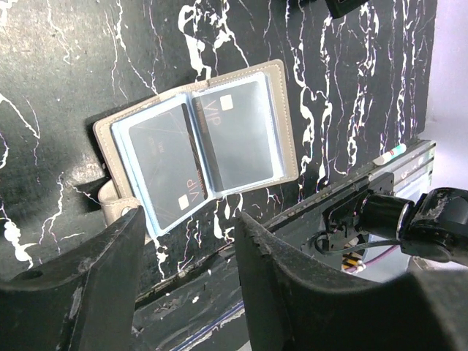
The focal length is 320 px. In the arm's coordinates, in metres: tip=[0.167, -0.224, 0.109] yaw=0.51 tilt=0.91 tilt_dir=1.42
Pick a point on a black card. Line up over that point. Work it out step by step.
Black card: at (162, 137)
Where the gripper would land: (106, 182)
Offset right in the image: about 0.039 m
Offset up in the image: about 0.031 m
Image right, in the arm's axes = (cos(yaw), sin(yaw)) = (cos(0.51), sin(0.51)) = (0.873, 0.488)
Image up, in the arm's axes = (-sin(yaw), cos(yaw)) = (-0.488, 0.873)
Move = offset right * image right + offset up * image up = 0.039 * (0.873, 0.488) + 0.031 * (-0.488, 0.873) = (0.019, 0.046) m
New position = tip + move = (0.167, -0.224) + (0.019, 0.046) = (0.186, -0.178) m
Distance to move = sqrt(0.019^2 + 0.046^2) = 0.050 m
Lined up to begin with (within 0.02 m)? 0.050 >= 0.02, so no
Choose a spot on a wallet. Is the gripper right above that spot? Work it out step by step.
Wallet: at (197, 145)
Where the gripper would land: (106, 182)
Offset right in the image: about 0.073 m
Offset up in the image: about 0.022 m
Image right, in the arm's axes = (cos(yaw), sin(yaw)) = (cos(0.51), sin(0.51)) = (0.873, 0.488)
Image up, in the arm's axes = (-sin(yaw), cos(yaw)) = (-0.488, 0.873)
Move = offset right * image right + offset up * image up = 0.073 * (0.873, 0.488) + 0.022 * (-0.488, 0.873) = (0.053, 0.055) m
New position = tip + move = (0.167, -0.224) + (0.053, 0.055) = (0.220, -0.169) m
Distance to move = sqrt(0.053^2 + 0.055^2) = 0.076 m
Lined up (within 0.02 m)? 0.076 >= 0.02, so no
